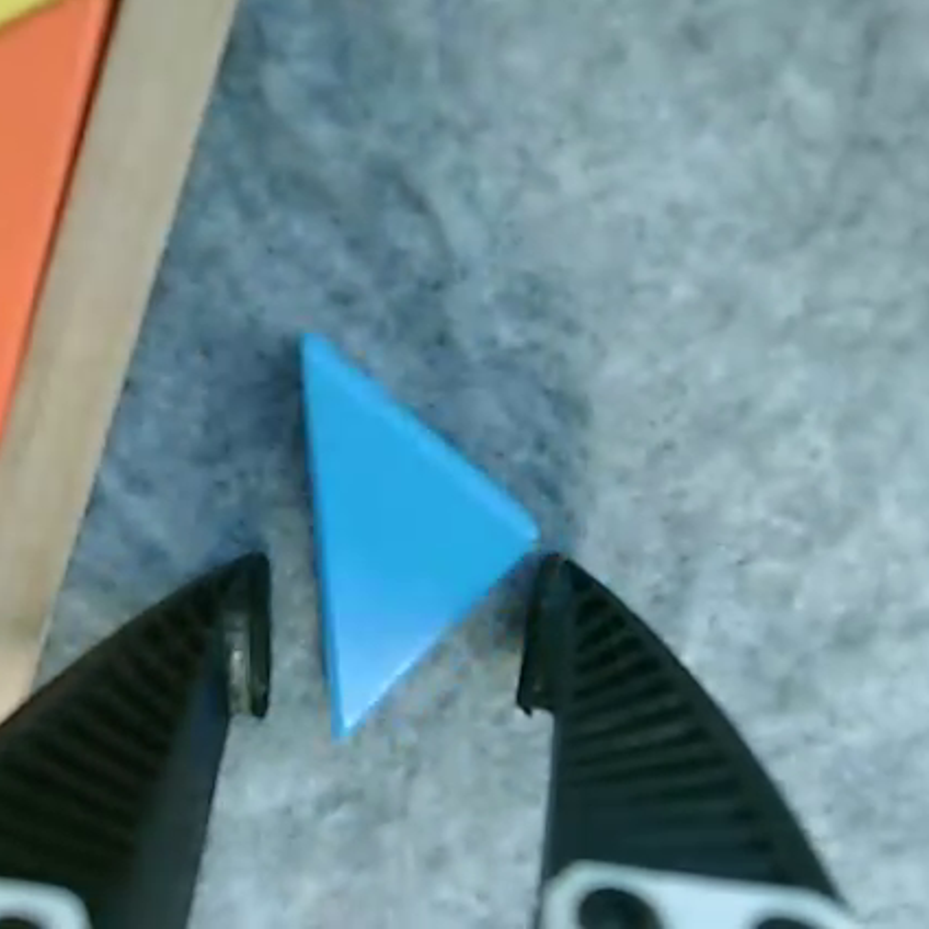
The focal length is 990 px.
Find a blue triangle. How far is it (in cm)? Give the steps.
Position in the image: (395, 522)
Endpoints: (315, 536), (531, 517)
Span in pixels = √((531 - 315)² + (536 - 517)²) = 217 px
True span ≈ 2.5 cm
Depth = focal length · true span / span in pixels = 990 · 2.5 / 217 = 11.4 cm
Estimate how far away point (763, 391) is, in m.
0.12
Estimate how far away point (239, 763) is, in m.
0.12
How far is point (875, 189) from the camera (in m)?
0.11
